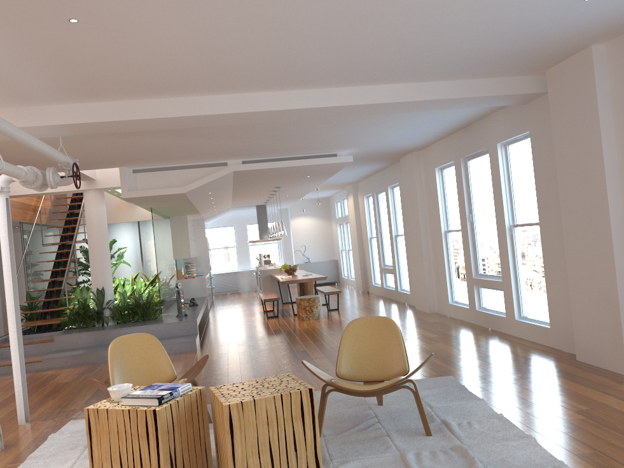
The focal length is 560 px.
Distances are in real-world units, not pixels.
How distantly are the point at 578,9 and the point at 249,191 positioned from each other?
8.19 meters

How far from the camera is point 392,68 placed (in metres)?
4.87

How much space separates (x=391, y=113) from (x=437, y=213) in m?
3.45

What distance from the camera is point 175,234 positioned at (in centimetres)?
1284

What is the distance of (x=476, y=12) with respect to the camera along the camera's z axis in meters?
3.78

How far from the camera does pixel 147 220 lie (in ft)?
44.0

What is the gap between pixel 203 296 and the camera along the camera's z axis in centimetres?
1290

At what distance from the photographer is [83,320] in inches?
367

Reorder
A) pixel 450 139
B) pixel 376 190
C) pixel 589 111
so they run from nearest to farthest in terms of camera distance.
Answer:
pixel 589 111
pixel 450 139
pixel 376 190

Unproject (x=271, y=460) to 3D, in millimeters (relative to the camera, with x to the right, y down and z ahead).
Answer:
(-231, 1303, 3253)

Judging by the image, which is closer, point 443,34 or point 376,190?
point 443,34

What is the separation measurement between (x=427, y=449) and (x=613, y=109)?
326cm

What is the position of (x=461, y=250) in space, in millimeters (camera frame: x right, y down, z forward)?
(2211, 244, 8365)

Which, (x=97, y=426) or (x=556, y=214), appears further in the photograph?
(x=556, y=214)

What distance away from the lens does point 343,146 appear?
323 inches

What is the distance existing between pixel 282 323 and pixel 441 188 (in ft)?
11.7

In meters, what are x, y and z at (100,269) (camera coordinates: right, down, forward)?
(-3.41, 0.57, 9.04)

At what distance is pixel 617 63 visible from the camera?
15.3 feet

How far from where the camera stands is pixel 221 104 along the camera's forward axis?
5.15 m

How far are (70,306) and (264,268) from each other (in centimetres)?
517

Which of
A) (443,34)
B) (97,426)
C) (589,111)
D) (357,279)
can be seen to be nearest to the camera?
(97,426)

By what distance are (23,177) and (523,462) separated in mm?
4597

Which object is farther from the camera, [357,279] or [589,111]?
[357,279]
